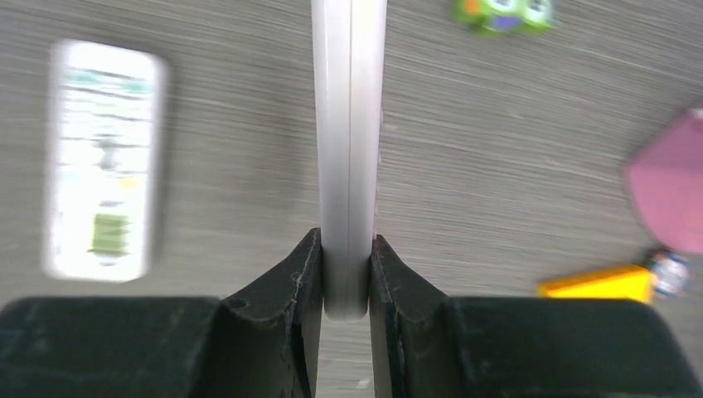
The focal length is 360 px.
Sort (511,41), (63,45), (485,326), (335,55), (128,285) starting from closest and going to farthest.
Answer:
(485,326) < (335,55) < (63,45) < (128,285) < (511,41)

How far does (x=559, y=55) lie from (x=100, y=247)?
0.332 metres

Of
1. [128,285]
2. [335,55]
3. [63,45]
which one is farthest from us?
[128,285]

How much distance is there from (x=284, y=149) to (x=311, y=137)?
1.9 centimetres

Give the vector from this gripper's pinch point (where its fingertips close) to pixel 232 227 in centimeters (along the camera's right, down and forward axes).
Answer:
(-7.7, 0.1, 8.6)

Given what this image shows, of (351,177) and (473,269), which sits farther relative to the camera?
(473,269)

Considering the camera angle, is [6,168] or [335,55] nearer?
[335,55]

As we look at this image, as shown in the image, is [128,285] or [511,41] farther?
[511,41]

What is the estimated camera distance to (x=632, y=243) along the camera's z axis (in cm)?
30.7

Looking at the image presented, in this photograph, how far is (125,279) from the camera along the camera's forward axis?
0.207 meters

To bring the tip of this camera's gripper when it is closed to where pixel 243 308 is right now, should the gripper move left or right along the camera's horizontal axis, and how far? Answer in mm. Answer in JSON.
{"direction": "left", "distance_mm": 19}

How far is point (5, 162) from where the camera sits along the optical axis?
0.668ft

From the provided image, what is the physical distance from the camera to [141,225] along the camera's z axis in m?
0.205

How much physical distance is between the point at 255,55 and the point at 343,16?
0.160 meters

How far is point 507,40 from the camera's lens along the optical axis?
25.4 centimetres

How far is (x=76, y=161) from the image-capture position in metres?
0.192

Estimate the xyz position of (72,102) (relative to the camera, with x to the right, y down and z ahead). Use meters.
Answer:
(-0.149, -0.052, 0.188)

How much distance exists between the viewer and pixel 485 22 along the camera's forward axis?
0.764 ft

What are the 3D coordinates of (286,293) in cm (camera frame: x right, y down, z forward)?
(-1.6, 2.2, 8.3)

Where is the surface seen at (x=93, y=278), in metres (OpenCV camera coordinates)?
(-0.149, 0.045, 0.203)

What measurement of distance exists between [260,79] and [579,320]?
0.737 ft

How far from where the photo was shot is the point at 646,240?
1.014 ft

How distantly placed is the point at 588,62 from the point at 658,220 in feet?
0.459

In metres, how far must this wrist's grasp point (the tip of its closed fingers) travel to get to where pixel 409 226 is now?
0.120

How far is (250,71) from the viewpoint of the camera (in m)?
0.223

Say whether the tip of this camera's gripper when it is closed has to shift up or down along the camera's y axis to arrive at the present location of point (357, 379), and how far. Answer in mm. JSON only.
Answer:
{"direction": "down", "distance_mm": 120}

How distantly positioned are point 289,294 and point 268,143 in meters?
0.165
